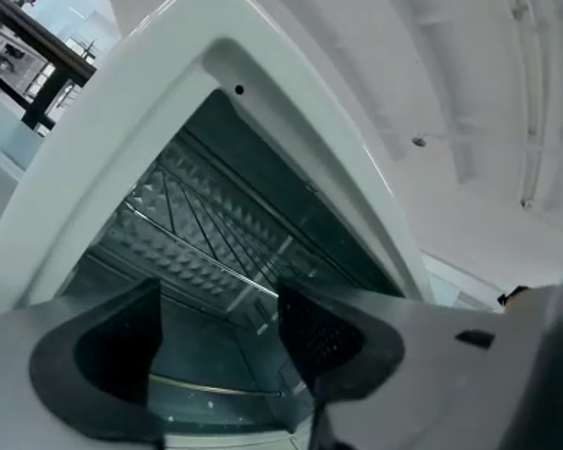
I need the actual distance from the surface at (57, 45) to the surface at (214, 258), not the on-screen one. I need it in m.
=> 0.796
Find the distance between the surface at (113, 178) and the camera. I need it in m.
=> 0.049
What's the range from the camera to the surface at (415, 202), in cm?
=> 431.1
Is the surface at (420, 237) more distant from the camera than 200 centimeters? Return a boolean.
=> True
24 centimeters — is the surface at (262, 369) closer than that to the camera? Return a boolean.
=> False
